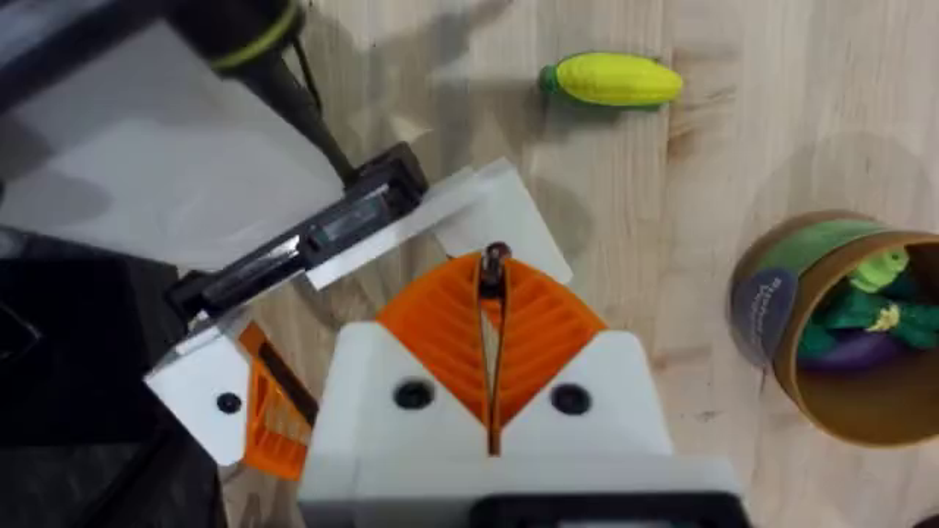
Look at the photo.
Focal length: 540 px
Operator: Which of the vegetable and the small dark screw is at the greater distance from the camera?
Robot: the vegetable
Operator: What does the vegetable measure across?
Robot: ~3.3 cm
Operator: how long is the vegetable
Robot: ~9.2 cm
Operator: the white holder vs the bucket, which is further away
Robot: the bucket
